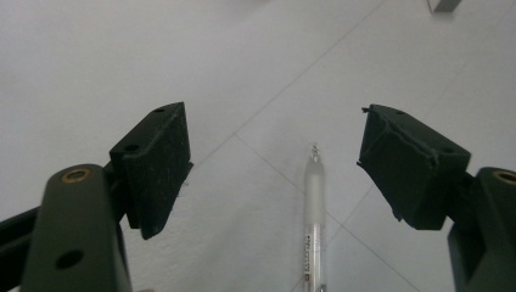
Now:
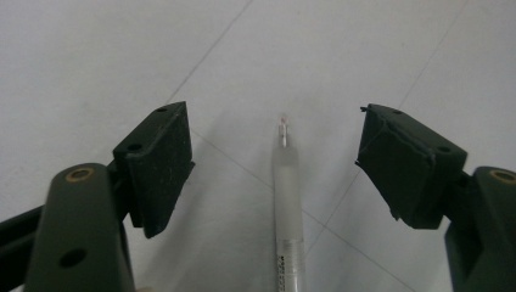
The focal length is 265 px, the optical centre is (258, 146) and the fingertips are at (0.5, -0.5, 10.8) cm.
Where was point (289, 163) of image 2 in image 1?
[317, 172]
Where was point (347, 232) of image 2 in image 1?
[361, 232]
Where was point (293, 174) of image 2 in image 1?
[320, 180]
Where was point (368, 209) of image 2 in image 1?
[382, 214]
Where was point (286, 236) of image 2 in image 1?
[312, 223]
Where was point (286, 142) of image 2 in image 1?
[317, 159]
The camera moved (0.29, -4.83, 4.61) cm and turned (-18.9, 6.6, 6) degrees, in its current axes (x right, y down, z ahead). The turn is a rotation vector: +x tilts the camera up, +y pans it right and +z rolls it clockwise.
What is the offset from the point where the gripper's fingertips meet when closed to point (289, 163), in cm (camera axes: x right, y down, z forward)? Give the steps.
In image 1: (317, 172)
Lens distortion: small
Corrected for the turn = (317, 172) rotated by (18.9, -6.6, -6) degrees = (284, 79)
Shift in y = 79 - 163 = -84 px
Pixels from centre = 79 - 146 = -67 px
Depth = (focal length * move down - pixels from centre * move ahead) / shift = (265 * (-4.83) - (-67) * 4.61) / (-84) = (-1279.95 - (-308.87)) / (-84) = -971.08 / (-84) = 11.6 cm
Right of the camera = (x - centre x) * depth / focal length = (289 - 258) * 11.6 / 265 = 1.4 cm
Down from the camera = (y - centre y) * depth / focal length = (163 - 146) * 11.6 / 265 = 0.7 cm
Offset = (right, down, depth) - fingertips = (1.4, 0.7, 11.6) - (0.5, -0.5, 10.8) = (0.9, 1.2, 0.8) cm
Would closing now pinch that exact spot? maybe
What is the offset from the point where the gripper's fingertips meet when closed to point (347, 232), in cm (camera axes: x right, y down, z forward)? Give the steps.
In image 1: (361, 232)
Lens distortion: small
Corrected for the turn = (361, 232) rotated by (18.9, -6.6, -6) degrees = (327, 132)
Shift in y = 132 - 232 = -100 px
Pixels from centre = 132 - 146 = -14 px
Depth = (focal length * move down - pixels from centre * move ahead) / shift = (265 * (-4.83) - (-14) * 4.61) / (-100) = (-1279.95 - (-64.54)) / (-100) = -1215.41 / (-100) = 12.2 cm
Right of the camera = (x - centre x) * depth / focal length = (347 - 258) * 12.2 / 265 = 4.1 cm
Down from the camera = (y - centre y) * depth / focal length = (232 - 146) * 12.2 / 265 = 4.0 cm
Offset = (right, down, depth) - fingertips = (4.1, 4.0, 12.2) - (0.5, -0.5, 10.8) = (3.6, 4.5, 1.4) cm
Would closing now pinch that exact spot? no
